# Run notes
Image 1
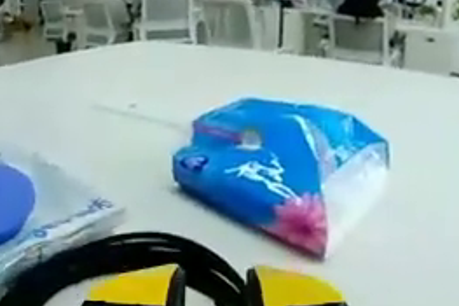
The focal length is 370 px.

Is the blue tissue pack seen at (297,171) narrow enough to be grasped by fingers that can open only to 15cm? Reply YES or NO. YES
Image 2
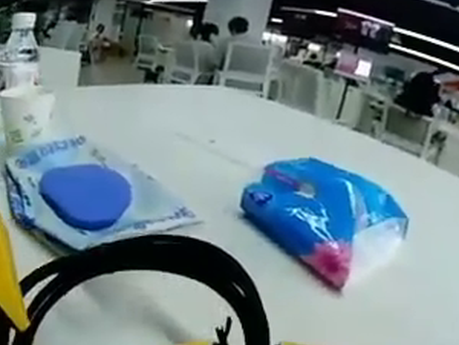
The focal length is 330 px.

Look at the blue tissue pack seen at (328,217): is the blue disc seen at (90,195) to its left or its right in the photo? left
